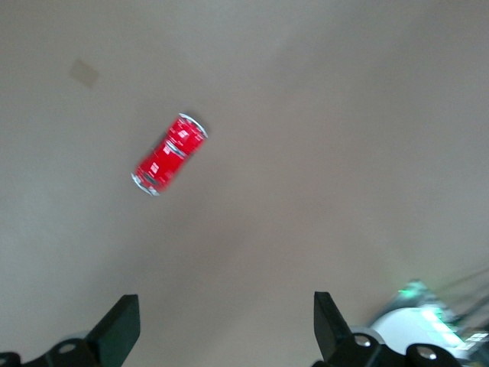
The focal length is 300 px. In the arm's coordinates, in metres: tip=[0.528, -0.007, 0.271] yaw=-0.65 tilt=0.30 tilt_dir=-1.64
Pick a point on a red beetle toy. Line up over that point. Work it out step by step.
Red beetle toy: pixel (186, 135)
Where the gripper would land: (206, 167)
Gap right in the image: about -0.025 m
Gap up in the image: about 0.050 m
Image right, in the arm's axes = (cos(yaw), sin(yaw)) = (cos(-0.65), sin(-0.65)) = (0.796, -0.605)
Image up, in the arm's axes = (-sin(yaw), cos(yaw)) = (0.605, 0.796)
Move = gap right * image right + gap up * image up = -0.025 * (0.796, -0.605) + 0.050 * (0.605, 0.796) = (0.010, 0.055) m
New position = tip + move = (0.528, -0.007) + (0.010, 0.055) = (0.538, 0.048) m
Distance to move = sqrt(0.010^2 + 0.055^2) = 0.056 m
Lined up already (within 0.02 m)? 0.056 >= 0.02, so no
